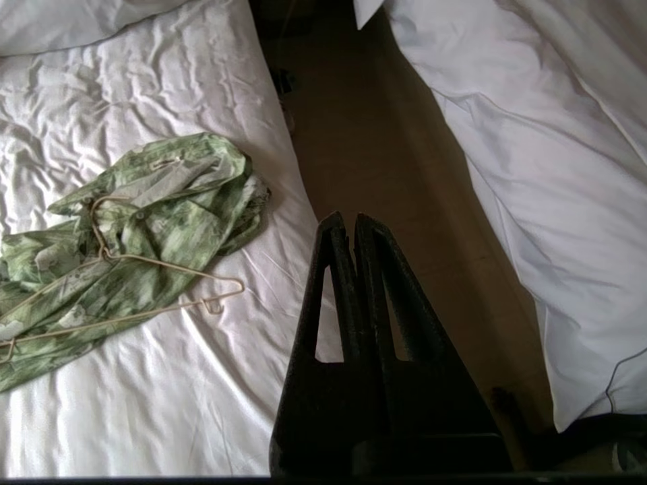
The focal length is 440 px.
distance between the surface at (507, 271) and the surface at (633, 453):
60.9 centimetres
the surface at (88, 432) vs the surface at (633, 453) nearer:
the surface at (88, 432)
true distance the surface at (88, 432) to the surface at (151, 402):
9.2 centimetres
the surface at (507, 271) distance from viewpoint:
146.8 centimetres
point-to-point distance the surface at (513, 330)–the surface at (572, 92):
75.0 centimetres
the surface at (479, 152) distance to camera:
110.8 centimetres
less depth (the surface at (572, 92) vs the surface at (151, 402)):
the surface at (151, 402)
